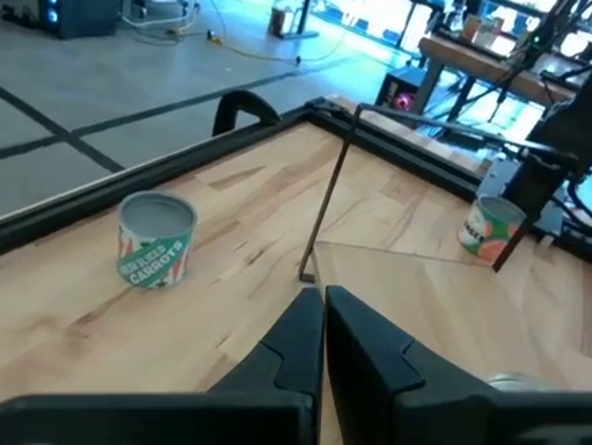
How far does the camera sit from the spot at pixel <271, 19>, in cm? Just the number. 459.6
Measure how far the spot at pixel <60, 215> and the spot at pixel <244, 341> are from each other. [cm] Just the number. 20.6
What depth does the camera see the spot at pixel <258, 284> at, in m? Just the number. 0.412
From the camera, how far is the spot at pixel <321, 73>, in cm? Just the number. 393.4
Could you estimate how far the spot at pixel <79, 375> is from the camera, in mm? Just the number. 293
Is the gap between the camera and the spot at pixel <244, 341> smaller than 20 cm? No
